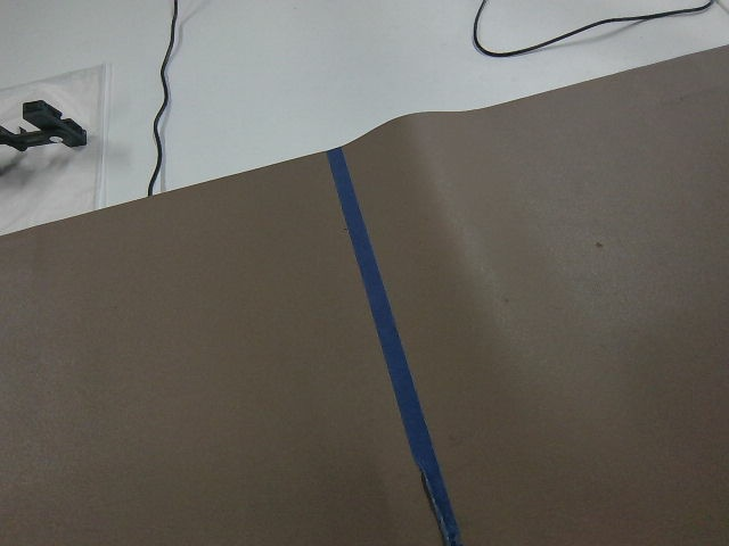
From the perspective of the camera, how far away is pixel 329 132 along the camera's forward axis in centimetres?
49.2

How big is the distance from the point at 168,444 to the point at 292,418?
6.2cm

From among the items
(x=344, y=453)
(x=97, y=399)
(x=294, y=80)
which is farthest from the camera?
(x=294, y=80)

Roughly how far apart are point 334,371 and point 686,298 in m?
0.178

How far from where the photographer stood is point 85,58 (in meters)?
0.585

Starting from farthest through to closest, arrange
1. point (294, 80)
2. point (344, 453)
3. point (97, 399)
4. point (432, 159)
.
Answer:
point (294, 80), point (432, 159), point (97, 399), point (344, 453)

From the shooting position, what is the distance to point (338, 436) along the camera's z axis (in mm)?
249

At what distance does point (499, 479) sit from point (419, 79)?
1.305 ft

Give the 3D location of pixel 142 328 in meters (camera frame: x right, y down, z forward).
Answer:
(-0.122, 0.029, 0.292)

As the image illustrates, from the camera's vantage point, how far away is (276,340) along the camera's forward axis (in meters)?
0.278

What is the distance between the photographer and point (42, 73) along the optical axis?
0.581 metres

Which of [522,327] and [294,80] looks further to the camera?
[294,80]

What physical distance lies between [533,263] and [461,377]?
0.075m

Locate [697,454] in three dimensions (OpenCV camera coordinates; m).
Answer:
(0.143, 0.077, 0.226)

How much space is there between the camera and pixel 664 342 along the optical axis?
25.2cm

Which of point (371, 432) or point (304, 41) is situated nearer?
point (371, 432)

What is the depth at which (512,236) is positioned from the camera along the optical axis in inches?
11.43

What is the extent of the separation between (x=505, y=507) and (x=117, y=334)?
217 mm

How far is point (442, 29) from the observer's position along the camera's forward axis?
54.3 centimetres

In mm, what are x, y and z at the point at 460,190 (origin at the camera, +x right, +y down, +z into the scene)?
(56, -50, 309)

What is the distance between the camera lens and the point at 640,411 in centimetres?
23.8

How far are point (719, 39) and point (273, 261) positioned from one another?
1.571 ft

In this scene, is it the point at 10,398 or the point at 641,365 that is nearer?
the point at 641,365
